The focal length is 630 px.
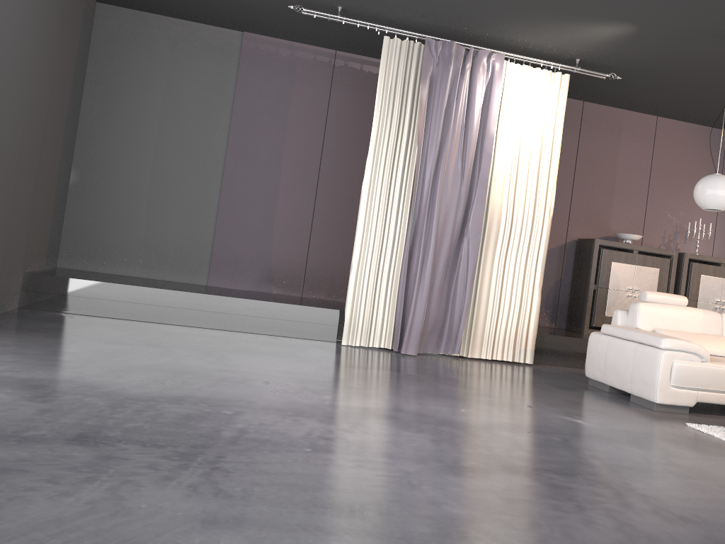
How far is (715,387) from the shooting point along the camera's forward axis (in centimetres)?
454

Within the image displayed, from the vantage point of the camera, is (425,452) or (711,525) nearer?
(711,525)

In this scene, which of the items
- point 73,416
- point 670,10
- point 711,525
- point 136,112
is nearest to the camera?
point 711,525

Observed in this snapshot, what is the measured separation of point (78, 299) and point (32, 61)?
6.39ft

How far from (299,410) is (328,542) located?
1.42 m

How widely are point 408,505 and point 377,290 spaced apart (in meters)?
3.65

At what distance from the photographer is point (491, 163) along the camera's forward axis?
5.93 meters

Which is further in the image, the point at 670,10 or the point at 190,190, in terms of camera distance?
the point at 190,190

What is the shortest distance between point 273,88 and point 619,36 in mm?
3413

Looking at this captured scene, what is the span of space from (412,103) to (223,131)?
209 cm

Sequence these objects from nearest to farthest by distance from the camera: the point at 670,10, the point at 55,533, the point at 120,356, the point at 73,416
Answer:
the point at 55,533 < the point at 73,416 < the point at 120,356 < the point at 670,10

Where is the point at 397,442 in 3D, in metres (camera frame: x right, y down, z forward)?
(0.16, 0.90, 2.81)

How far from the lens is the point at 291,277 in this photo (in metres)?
6.71

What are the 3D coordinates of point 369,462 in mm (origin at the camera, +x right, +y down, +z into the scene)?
(29, 875, 2483)

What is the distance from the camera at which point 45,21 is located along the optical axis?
4919 mm

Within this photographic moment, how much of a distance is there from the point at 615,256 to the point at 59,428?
6171 millimetres

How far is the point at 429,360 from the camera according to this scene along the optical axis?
5470mm

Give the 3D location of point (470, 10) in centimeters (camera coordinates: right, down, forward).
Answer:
(92, -195, 531)

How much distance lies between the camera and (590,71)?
6.07 metres

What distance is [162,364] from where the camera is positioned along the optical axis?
3.79 m

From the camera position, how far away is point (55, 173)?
576cm

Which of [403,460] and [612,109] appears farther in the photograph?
[612,109]

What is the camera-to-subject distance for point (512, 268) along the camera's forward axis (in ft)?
19.7
